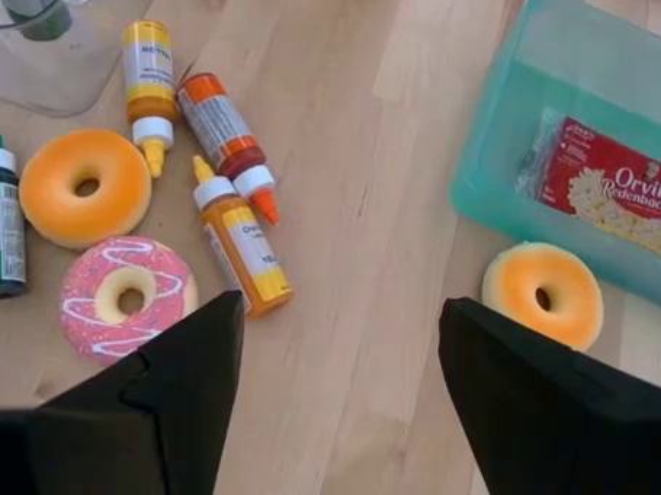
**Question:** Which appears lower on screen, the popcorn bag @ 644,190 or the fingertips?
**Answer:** The fingertips are lower in the image.

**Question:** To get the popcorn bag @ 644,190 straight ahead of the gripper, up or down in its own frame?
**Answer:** In the gripper frame, the vertical direction toward the popcorn bag @ 644,190 is down.

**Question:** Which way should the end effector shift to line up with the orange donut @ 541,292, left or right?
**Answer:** It's right for the orange donut @ 541,292.

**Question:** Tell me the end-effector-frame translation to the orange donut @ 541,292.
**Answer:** Go 0.161m to the right, 0.104m down and 0.203m forward.

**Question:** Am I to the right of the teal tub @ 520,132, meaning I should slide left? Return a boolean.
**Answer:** False

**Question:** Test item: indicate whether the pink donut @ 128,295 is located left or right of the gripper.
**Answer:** It's left for the pink donut @ 128,295.

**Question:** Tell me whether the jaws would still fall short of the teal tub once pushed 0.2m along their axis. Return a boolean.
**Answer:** True

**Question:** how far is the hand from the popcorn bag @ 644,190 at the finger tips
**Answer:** 0.380m from the fingertips.

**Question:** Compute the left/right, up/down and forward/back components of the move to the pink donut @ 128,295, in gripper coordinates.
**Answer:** Measured from the fingertips in the gripper's own frame, the pink donut @ 128,295 lies 0.121m to the left, 0.090m down and 0.173m forward.

